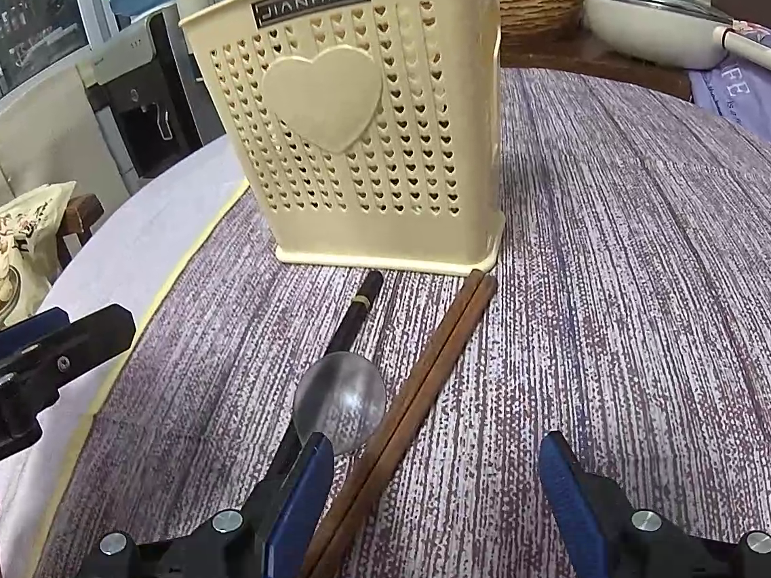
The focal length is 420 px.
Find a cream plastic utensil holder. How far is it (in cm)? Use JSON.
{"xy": [354, 130], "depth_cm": 16.2}
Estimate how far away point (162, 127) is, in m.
0.740
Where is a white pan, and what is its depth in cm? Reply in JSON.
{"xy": [652, 28], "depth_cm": 45.9}
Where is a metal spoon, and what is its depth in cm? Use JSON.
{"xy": [340, 401], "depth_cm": 14.8}
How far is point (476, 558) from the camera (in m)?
0.120
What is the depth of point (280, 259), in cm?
23.7
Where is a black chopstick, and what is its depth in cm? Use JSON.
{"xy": [357, 317], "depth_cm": 19.4}
